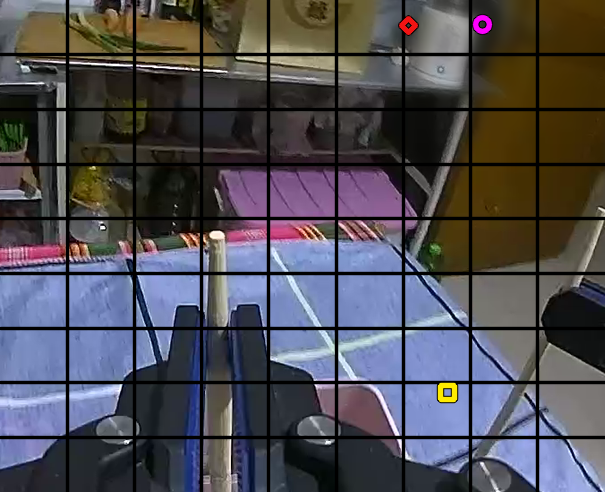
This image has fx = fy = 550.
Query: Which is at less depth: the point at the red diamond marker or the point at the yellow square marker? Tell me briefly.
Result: The point at the yellow square marker, by the look of it.
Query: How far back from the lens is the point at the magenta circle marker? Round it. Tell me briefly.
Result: Somewhere near 4 feet.
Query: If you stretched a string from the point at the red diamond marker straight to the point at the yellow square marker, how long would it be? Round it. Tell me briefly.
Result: The distance is about 4 feet.
